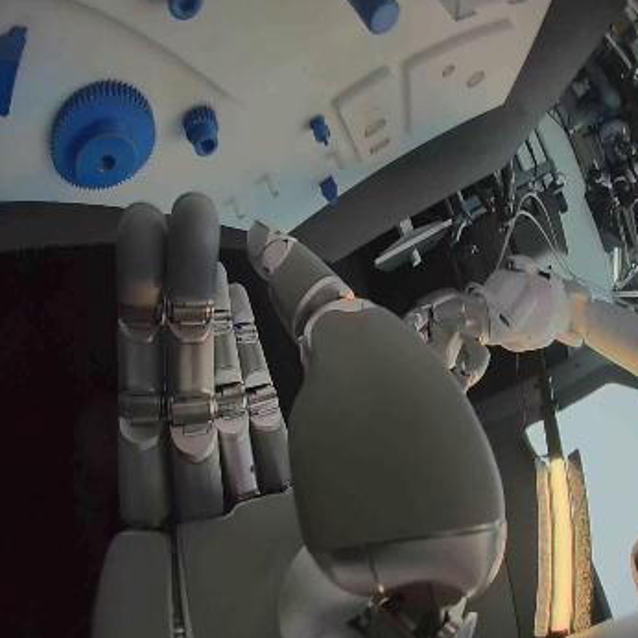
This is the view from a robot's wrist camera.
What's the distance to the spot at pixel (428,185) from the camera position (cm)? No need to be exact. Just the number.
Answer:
49
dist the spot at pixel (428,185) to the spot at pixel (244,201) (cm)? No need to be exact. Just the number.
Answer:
42
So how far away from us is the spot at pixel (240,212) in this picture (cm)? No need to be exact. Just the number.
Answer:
27
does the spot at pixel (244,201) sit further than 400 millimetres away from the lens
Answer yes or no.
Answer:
no
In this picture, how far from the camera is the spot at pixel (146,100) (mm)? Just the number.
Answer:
98
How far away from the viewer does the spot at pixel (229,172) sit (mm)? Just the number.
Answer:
200
